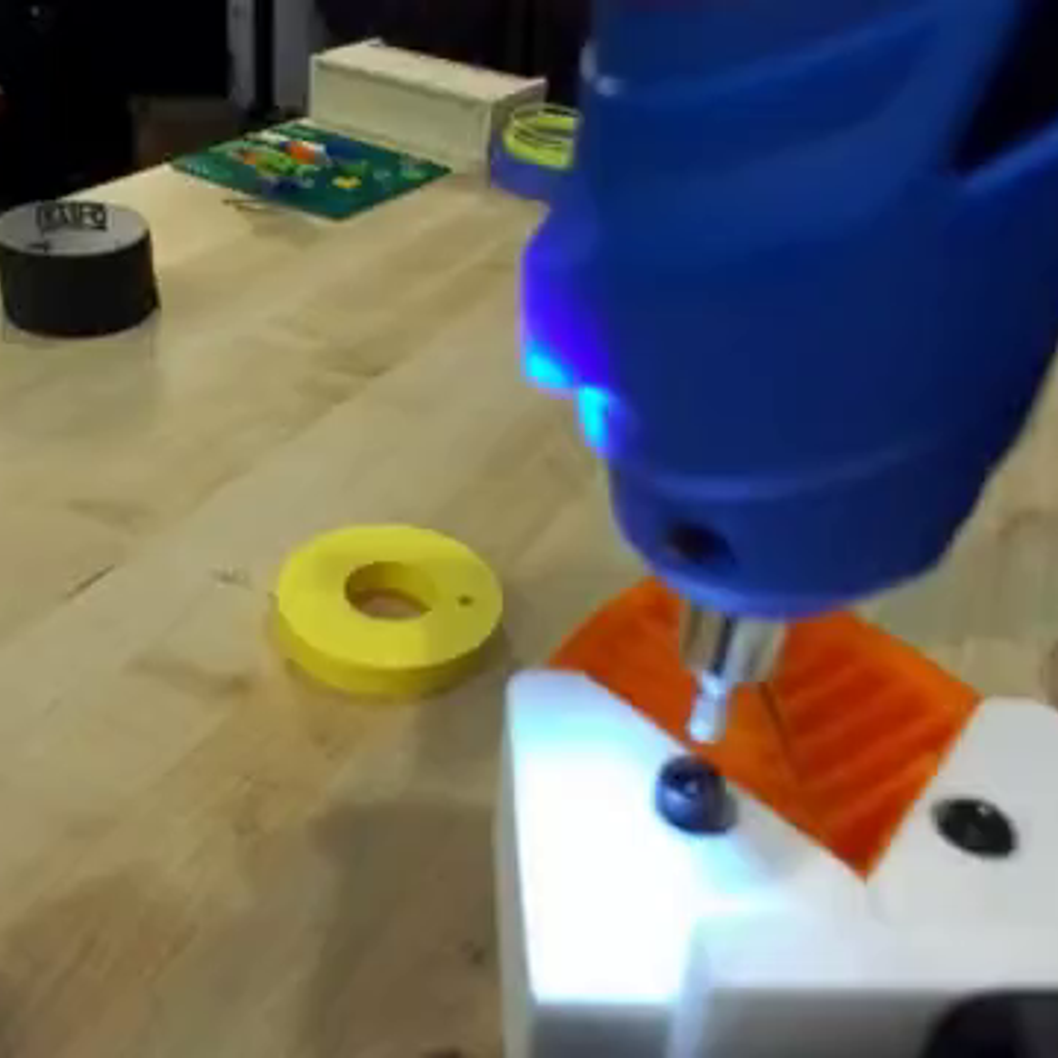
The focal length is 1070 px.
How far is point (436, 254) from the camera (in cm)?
75.3
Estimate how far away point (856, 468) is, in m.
0.111
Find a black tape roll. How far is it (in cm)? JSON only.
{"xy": [72, 248], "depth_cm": 58.7}
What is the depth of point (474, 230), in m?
0.797
